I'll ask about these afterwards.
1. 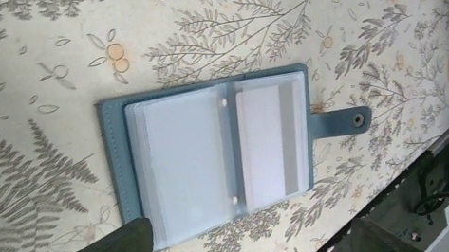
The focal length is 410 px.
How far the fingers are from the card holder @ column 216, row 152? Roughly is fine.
The distance separating the card holder @ column 216, row 152 from the fingertips is 13 cm.
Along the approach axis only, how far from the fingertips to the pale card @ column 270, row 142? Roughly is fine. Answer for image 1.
The axial distance from the jaws to the pale card @ column 270, row 142 is 12 cm.
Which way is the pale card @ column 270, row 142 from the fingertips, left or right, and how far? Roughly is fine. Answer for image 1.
The left/right displacement of the pale card @ column 270, row 142 relative to the tool tip is 1 cm to the right.
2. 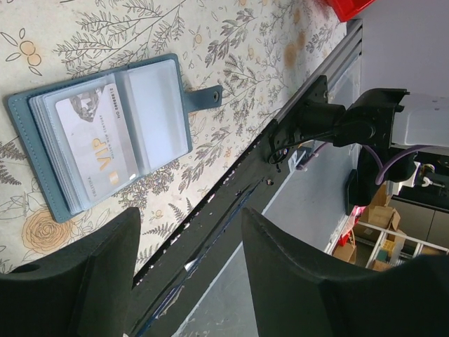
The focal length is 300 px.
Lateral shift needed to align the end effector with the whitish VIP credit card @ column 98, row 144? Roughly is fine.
The lateral offset of the whitish VIP credit card @ column 98, row 144 from the gripper fingertips is 8 cm to the left.
